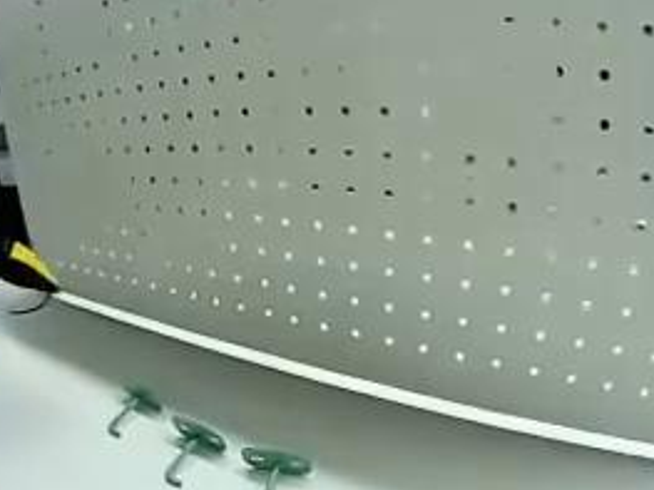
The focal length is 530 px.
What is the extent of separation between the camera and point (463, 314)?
0.328m

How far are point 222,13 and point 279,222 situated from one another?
0.154 m

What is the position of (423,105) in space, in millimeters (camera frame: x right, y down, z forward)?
(58, -80, 295)

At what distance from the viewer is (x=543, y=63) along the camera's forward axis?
0.255m

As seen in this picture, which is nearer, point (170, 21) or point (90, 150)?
point (170, 21)

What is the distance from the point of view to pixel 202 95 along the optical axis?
1.198 ft

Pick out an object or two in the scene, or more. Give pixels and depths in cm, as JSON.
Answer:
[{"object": "white pegboard", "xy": [451, 133], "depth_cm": 29.3}]

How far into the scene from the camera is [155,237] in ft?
1.452

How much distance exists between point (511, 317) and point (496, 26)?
0.560 feet

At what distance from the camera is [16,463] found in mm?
302

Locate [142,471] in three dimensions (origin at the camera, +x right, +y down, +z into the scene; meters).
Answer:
(-0.116, 0.149, 0.307)

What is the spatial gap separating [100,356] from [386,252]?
285mm

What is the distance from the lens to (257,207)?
0.377 m

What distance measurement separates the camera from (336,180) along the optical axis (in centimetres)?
34.0

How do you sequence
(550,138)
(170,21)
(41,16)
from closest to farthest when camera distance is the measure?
(550,138), (170,21), (41,16)

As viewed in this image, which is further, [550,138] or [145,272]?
[145,272]

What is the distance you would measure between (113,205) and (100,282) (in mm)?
99

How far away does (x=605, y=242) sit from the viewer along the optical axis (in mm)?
269
